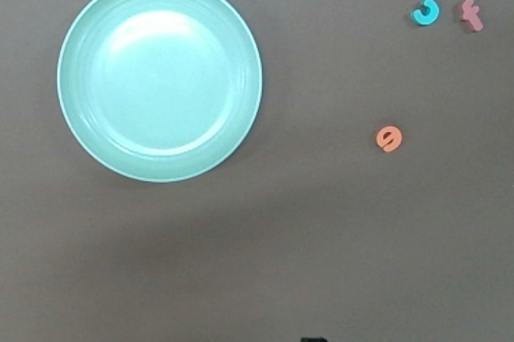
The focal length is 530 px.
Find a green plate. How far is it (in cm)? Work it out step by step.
Pixel: (158, 81)
Edge pixels: (57, 79), (262, 79)
Size in the image = 262 - 57 = 205 px
True size: about 19.7 cm
Depth = focal length * true size / size in the image = 530 * 19.7 / 205 = 50.9 cm
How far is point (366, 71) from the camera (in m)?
0.531
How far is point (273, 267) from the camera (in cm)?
57.0
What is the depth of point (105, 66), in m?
0.522
